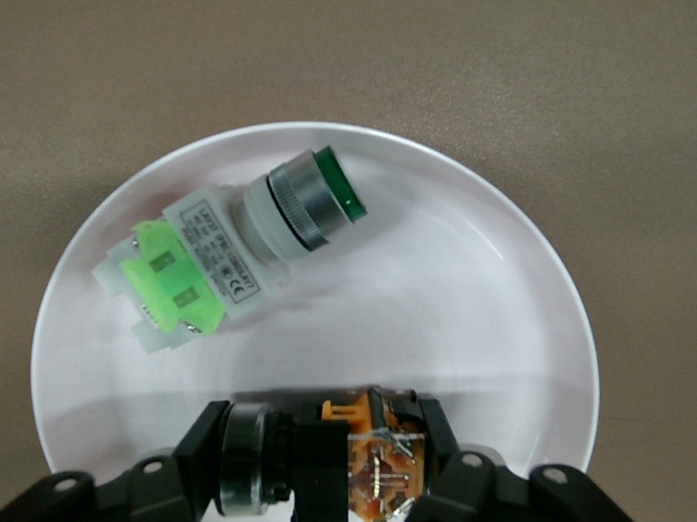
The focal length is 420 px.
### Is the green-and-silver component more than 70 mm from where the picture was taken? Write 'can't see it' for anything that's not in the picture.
Yep

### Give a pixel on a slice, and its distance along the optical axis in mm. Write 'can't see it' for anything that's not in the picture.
can't see it

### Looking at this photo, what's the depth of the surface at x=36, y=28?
That's 134 mm.

